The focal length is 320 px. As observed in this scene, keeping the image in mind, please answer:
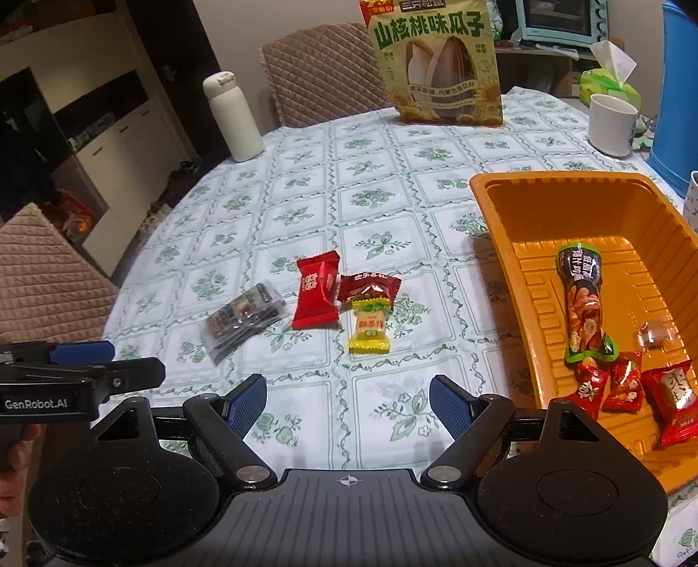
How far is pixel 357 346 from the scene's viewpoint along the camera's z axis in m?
0.25

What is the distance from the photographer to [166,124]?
2.38 metres

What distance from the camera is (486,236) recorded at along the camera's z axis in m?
0.30

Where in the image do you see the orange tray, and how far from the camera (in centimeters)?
[515, 205], 25.9 centimeters

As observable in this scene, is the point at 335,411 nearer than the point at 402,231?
Yes

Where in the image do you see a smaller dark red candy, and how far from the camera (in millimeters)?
(369, 286), 273 millimeters

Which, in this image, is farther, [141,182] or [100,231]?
[141,182]

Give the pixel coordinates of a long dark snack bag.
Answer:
(583,301)

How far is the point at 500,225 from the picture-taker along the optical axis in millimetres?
214

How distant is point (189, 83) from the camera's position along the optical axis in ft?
7.30

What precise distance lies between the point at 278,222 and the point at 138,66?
306.1 centimetres

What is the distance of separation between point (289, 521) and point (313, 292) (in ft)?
0.77

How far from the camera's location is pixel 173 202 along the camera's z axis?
2282mm

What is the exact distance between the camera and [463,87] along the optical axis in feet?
1.35

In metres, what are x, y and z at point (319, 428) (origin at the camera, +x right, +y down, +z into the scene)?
(-0.021, 0.091, 0.223)

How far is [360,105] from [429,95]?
73.5 cm

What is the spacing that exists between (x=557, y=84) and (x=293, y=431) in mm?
1397

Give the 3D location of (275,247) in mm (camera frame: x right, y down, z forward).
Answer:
(-83, -63, 365)

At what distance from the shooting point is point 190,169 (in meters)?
2.59

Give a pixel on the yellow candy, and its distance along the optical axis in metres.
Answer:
[369,329], 0.253 metres

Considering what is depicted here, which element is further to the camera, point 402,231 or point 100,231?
point 100,231
